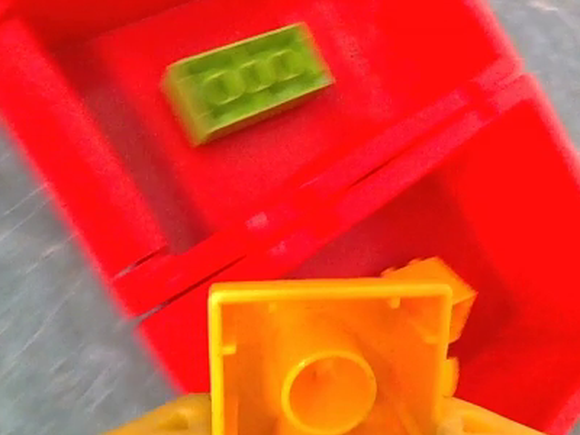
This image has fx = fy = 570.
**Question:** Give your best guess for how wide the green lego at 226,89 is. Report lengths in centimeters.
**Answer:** I'd say 3.4 centimeters.

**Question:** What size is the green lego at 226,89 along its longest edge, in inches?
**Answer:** It's 2.7 inches long.

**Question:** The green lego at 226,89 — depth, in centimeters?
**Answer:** The green lego at 226,89 sits about 23.9 centimeters away.

